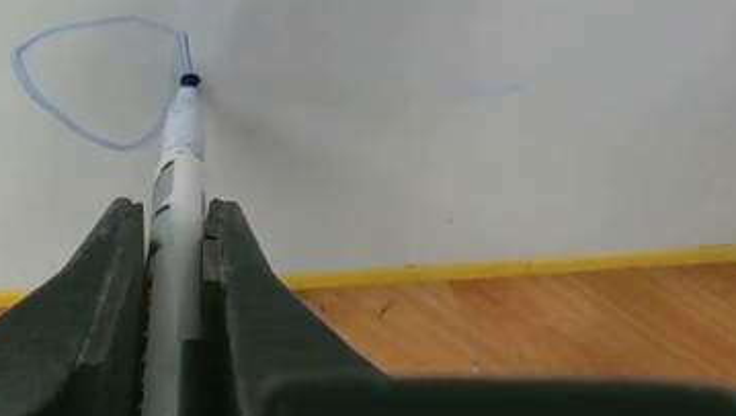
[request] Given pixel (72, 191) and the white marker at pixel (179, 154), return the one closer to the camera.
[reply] The white marker at pixel (179, 154).
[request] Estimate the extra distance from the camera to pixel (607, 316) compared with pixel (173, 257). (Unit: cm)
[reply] 16.0 cm.
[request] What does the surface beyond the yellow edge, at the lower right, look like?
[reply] Brown wood grain
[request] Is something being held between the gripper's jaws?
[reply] Yes, it is.
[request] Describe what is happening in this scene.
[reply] A dark gripper is holding a white marker with a blue tip against a whitish surface. A rounded blue outline has been drawn at the upper left, and there is a faint blue smudge farther right. A yellow strip runs along the edge of the pale surface, with a wood-grain surface beyond it.
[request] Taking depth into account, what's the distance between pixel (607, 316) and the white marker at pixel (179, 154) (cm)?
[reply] 16.1 cm.
